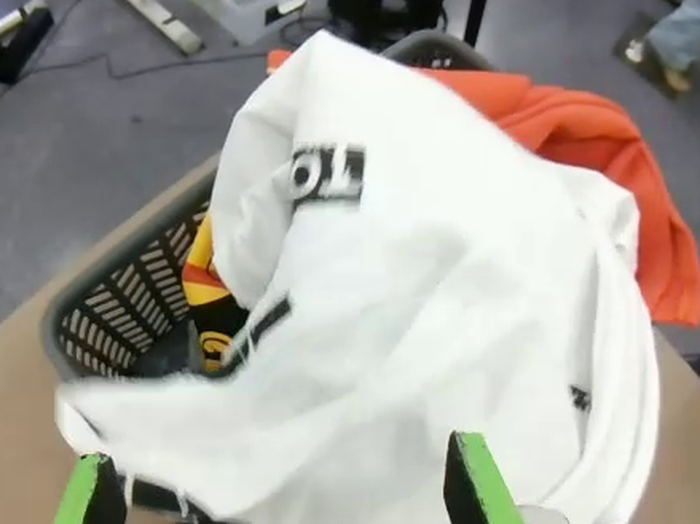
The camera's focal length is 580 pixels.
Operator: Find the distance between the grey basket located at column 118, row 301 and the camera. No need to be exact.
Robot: 30cm
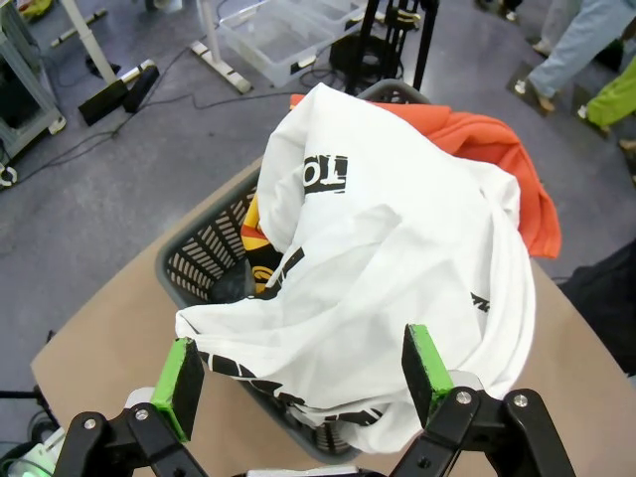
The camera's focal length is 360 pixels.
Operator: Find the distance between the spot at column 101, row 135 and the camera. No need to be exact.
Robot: 151cm
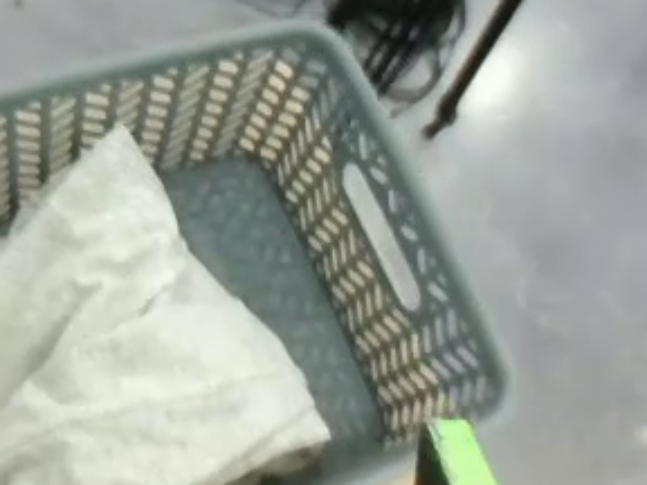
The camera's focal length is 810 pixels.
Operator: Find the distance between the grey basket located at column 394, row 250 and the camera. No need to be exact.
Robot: 41cm
